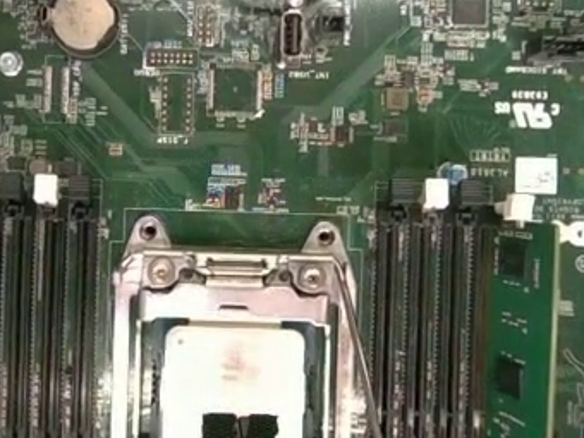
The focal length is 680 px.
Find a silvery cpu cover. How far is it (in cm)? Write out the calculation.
Position in the image: (232, 272)
Edges: (112, 360), (366, 360)
Span in pixels = 366 − 112 = 254 px
Actual span ≈ 7.9 cm
Depth = focal length × actual span / span in pixels = 680 × 7.9 / 254 = 21.1 cm
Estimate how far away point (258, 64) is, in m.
0.217
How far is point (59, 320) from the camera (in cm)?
21.4
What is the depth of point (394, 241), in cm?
21.1
